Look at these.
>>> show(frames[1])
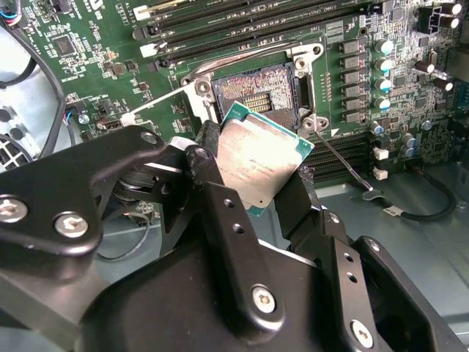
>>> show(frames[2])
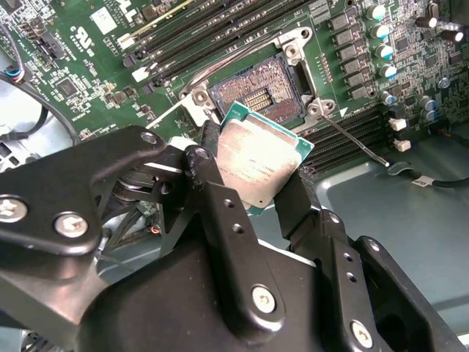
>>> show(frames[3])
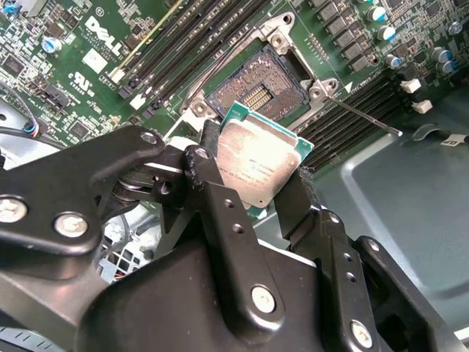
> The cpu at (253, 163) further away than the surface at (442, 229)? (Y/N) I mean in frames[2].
N
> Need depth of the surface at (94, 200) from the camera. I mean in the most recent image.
2.8in
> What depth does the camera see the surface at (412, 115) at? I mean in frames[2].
8.9in
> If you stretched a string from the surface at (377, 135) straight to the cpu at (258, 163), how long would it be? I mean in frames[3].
5.5in
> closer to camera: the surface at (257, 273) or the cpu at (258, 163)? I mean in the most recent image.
the surface at (257, 273)
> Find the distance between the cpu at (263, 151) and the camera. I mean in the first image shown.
5.5in
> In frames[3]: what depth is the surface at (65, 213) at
2.5in
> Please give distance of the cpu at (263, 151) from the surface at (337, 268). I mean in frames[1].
2.7in
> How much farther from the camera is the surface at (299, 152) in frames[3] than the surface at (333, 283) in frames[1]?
2.4in
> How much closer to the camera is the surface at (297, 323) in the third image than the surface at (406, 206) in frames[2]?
5.3in
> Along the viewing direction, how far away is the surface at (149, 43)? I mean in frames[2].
7.5in
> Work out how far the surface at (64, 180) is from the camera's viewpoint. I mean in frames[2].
2.8in
